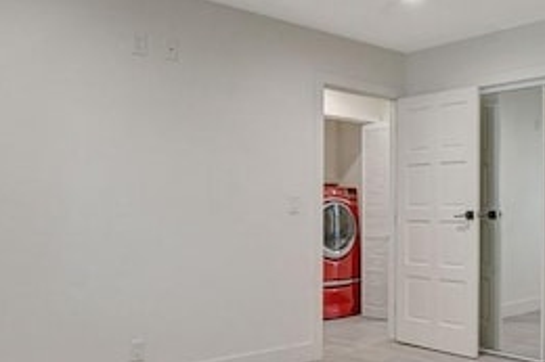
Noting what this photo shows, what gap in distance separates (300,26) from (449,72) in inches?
51.4

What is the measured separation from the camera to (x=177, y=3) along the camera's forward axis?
14.1 feet

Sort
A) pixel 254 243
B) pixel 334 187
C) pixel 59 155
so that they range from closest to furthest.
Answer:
pixel 59 155, pixel 254 243, pixel 334 187

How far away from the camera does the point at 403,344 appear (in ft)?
17.0

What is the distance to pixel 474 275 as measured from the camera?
4626 mm

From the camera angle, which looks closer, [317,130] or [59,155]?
[59,155]

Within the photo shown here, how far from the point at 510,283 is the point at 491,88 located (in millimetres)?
1578

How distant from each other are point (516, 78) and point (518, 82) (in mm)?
37

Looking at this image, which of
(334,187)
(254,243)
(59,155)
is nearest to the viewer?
(59,155)

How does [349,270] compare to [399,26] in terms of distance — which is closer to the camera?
[399,26]

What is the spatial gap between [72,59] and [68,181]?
2.32ft

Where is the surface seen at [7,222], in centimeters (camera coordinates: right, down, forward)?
(-136, 24, 364)

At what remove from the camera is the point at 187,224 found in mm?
4245

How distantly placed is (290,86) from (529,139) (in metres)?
1.91

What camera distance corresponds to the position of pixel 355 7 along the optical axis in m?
4.28

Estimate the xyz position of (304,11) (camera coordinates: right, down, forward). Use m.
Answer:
(0.27, -1.21, 4.46)

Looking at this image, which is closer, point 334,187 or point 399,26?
point 399,26

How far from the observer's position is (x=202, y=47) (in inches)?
172

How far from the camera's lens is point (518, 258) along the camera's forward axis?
454cm

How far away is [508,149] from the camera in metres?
4.64

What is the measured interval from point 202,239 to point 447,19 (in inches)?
93.8

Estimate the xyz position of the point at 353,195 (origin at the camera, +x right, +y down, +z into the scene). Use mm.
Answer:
(956, 171, 6923)

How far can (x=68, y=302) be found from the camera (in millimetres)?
3796
